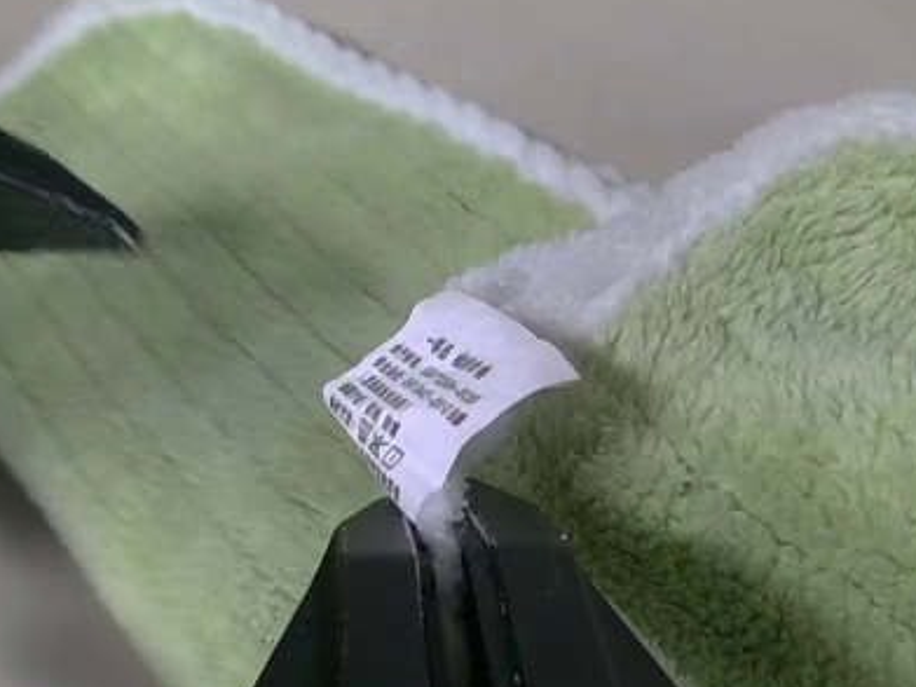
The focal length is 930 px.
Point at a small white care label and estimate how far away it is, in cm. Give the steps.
Pixel: (439, 395)
Edge pixels: (363, 461), (518, 321)
Apparent size = sqrt((518 - 363)^2 + (461 - 321)^2) = 209 px
Actual size ≈ 2.3 cm
Distance = focal length * actual size / apparent size = 930 * 2.3 / 209 = 10.2 cm
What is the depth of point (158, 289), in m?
0.185
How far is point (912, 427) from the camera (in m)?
0.096
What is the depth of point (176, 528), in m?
0.154
